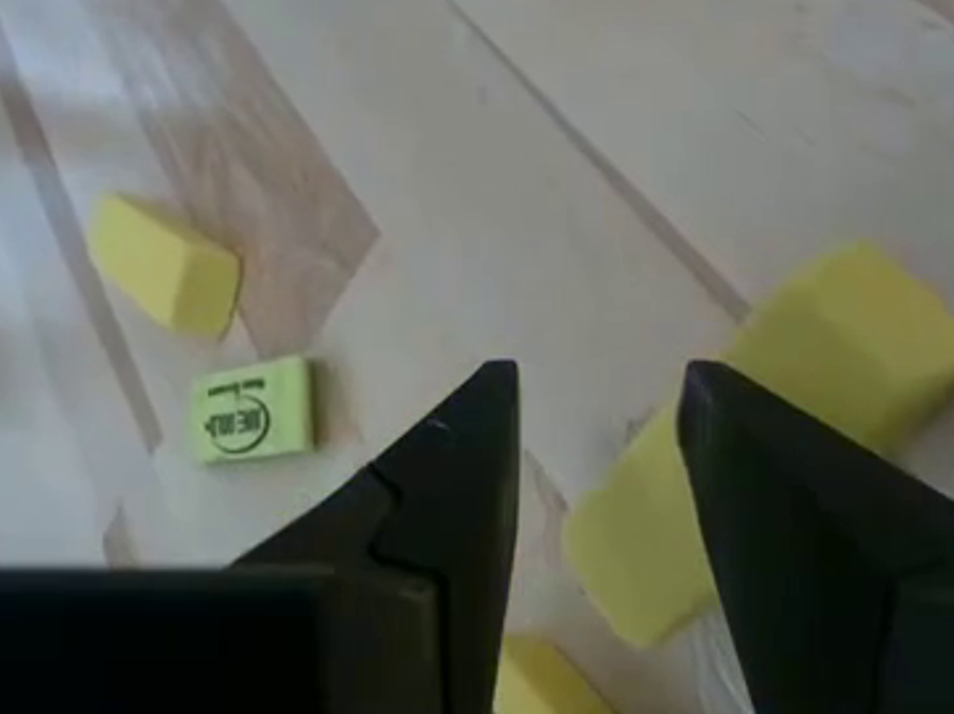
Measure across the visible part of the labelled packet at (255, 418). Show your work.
Actual span ~ 1.9 cm
Edge pixels: (250, 365), (260, 457)
Apparent span = sqrt((260 - 250)**2 + (457 - 365)**2) = 93 px
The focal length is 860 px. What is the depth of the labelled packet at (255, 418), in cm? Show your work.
Depth = focal length * actual span / apparent span = 860 * 1.9 / 93 = 17.6 cm
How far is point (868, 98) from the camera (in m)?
0.110
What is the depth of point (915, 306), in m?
0.102
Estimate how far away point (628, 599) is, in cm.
11.6
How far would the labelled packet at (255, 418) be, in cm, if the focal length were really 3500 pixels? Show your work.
Depth = focal length * actual span / apparent span = 3500 * 1.9 / 93 = 71.5 cm
